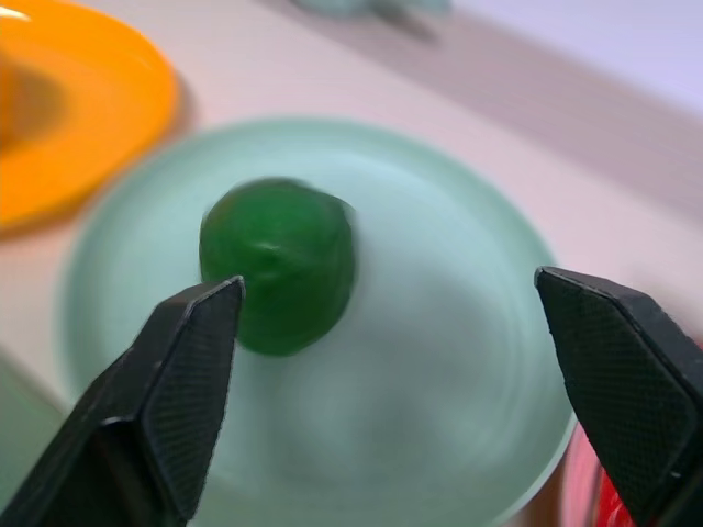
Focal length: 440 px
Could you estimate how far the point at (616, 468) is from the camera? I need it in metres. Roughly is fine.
Approx. 0.07 metres
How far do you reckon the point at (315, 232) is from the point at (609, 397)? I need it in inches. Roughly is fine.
Approx. 4 inches
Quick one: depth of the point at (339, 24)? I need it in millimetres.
Approx. 375 millimetres
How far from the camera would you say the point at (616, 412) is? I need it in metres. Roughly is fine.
Approx. 0.07 metres
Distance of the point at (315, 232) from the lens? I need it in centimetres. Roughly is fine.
Approx. 14 centimetres
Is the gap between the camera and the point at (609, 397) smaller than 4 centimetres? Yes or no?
No
